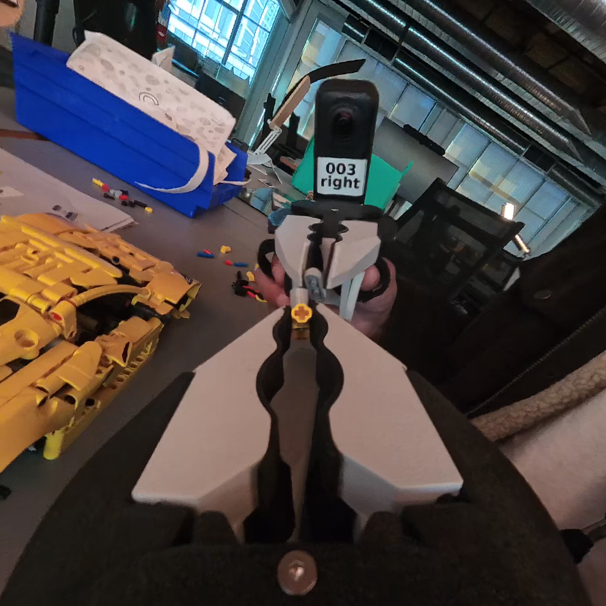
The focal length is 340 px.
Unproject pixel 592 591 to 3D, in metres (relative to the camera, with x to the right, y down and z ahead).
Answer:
(0.169, 0.168, 0.175)

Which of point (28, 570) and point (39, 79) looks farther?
point (39, 79)

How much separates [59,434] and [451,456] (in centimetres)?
17.6

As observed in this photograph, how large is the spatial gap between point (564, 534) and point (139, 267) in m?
0.35

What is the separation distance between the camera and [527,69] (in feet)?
15.07

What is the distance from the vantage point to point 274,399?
281 millimetres

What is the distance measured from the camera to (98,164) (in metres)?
0.52

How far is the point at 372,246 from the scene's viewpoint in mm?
199

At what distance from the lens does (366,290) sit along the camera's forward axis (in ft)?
0.78

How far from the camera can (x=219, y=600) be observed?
0.04 meters

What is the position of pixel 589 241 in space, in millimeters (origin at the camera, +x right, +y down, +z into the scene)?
(246, -50, 294)

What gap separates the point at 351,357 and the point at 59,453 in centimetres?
16.2

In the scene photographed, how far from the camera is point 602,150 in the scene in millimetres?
4713

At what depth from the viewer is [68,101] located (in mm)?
486

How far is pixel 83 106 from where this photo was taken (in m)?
0.49

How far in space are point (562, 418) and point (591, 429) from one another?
0.02 metres

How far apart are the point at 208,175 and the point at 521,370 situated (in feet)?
1.49

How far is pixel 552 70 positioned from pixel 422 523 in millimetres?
6352

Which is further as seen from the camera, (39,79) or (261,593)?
(39,79)

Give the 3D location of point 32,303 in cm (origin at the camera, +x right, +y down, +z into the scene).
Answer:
(-12.4, 0.2, 15.6)
